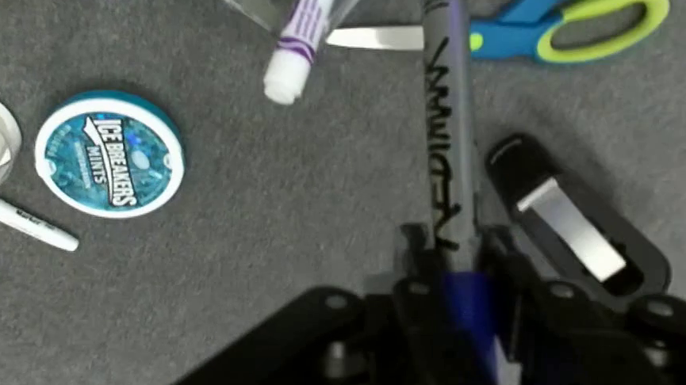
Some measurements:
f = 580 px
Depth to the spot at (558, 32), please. 0.34 m.
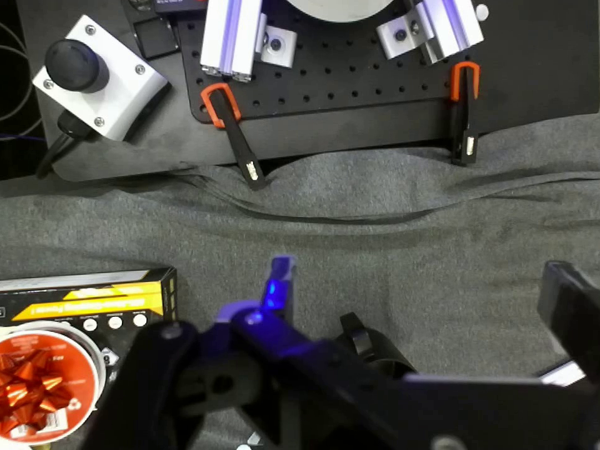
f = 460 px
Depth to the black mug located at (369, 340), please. 0.42 m.
